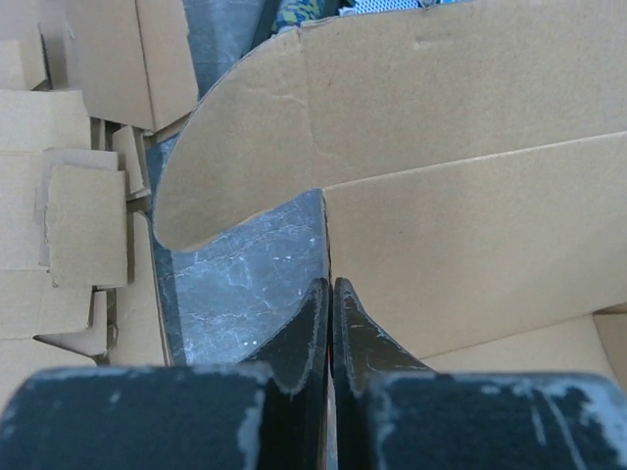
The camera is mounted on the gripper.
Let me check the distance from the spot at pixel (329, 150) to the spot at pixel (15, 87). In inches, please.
13.2 inches.
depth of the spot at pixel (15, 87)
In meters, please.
0.346 meters.
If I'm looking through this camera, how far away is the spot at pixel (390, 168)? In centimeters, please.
14.0 centimeters.
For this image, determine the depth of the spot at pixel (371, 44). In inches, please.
4.2 inches.
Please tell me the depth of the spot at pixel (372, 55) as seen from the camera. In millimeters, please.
109 millimeters.
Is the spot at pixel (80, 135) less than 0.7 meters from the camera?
Yes.
